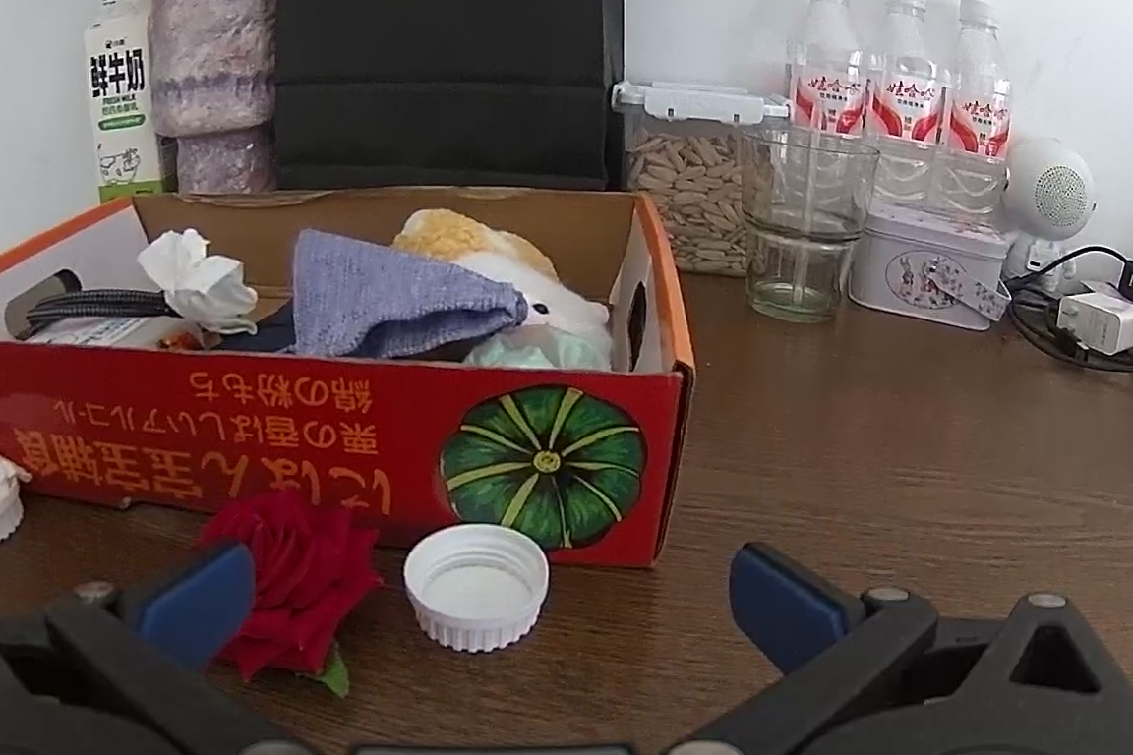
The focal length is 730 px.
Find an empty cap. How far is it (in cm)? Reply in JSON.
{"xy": [476, 583], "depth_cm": 20.2}
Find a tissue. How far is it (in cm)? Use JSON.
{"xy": [197, 273], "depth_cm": 28.2}
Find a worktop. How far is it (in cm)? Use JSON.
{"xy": [885, 530], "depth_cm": 23.8}
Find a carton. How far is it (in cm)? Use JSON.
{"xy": [120, 104], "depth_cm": 57.5}
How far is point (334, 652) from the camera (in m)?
0.187
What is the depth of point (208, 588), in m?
0.107
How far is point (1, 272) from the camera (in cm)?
31.5
